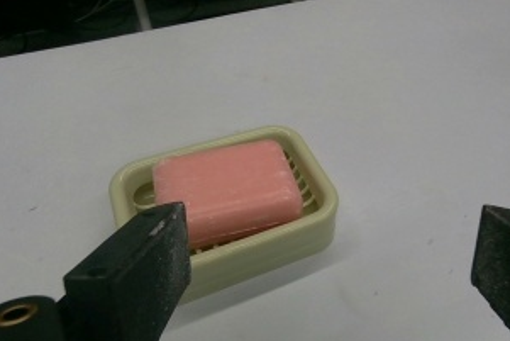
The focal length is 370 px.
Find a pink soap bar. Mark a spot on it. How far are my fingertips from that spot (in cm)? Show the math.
Where the fingertips would meet: at (326, 226), depth ~ 11.4 cm
Pink soap bar: at (232, 184), depth ~ 19.9 cm
Forward = object depth - fingertip depth = 19.9 - 11.4 = 8.5 cm
Right of the fingertips ~ -4.3 cm
Down from the fingertips ~ -1.7 cm
Distance = sqrt(forward**2 + right**2 + down**2) = sqrt(8.5**2 + (-4.3)**2 + (-1.7)**2) = 9.7 cm
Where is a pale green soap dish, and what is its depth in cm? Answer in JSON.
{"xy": [227, 263], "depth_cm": 19.5}
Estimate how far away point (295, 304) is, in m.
0.208
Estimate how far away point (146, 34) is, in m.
0.367
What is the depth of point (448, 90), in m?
0.339
